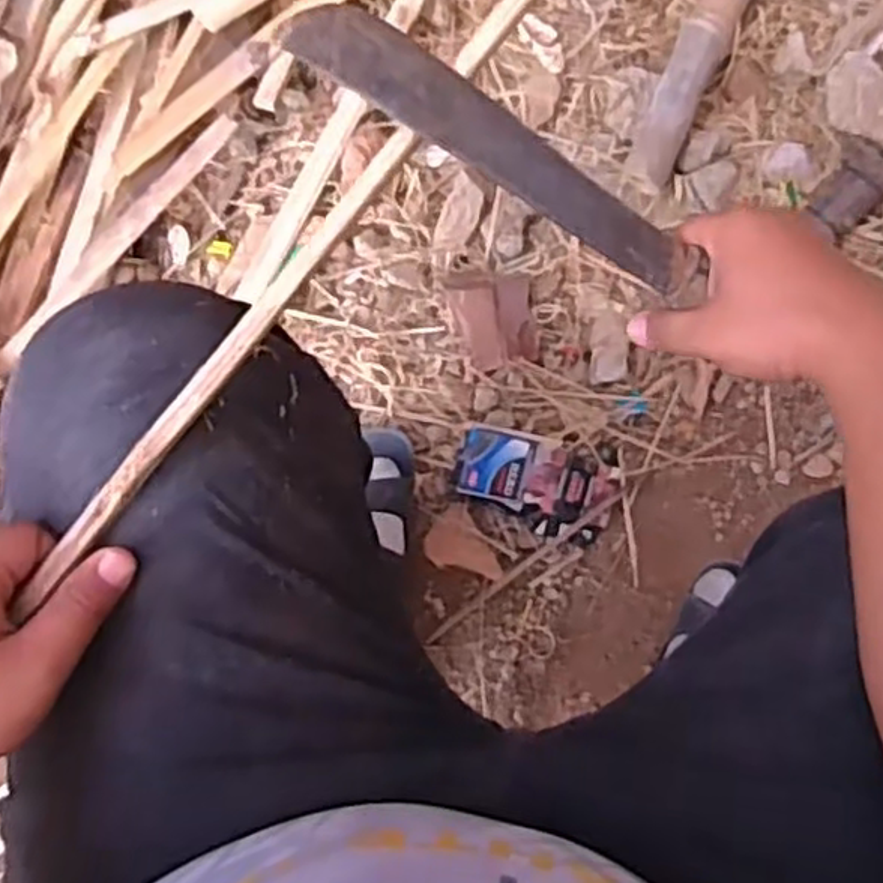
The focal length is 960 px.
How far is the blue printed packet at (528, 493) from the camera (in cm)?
86.3
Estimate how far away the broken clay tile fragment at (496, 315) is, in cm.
87.7
